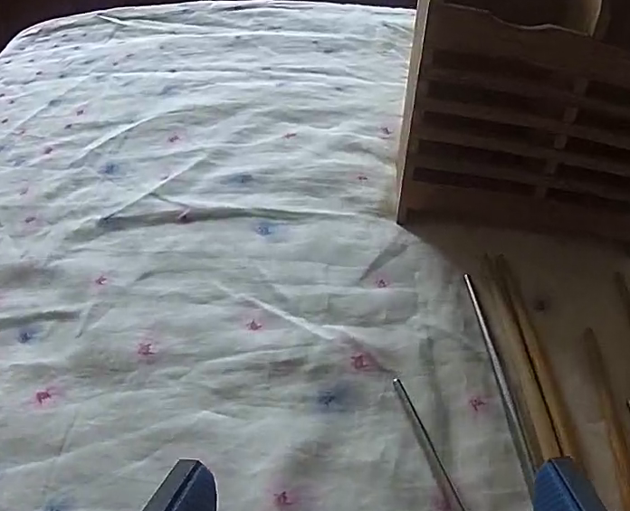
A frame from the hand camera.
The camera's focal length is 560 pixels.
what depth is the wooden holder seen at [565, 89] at Around 0.219 m.
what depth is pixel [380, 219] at Its depth is about 0.280 m.
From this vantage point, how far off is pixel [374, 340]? Roughly 0.225 m from the viewpoint.
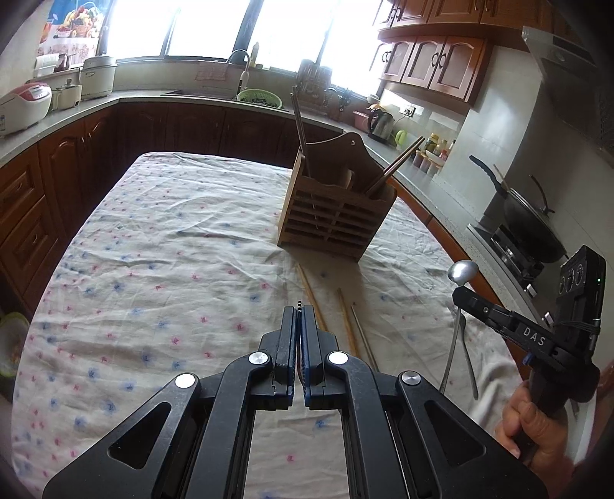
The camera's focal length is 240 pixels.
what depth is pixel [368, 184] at Around 0.358 m.
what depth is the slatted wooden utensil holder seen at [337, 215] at Its depth is about 0.330 m.
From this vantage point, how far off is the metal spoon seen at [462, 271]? Roughly 0.191 m from the viewpoint.
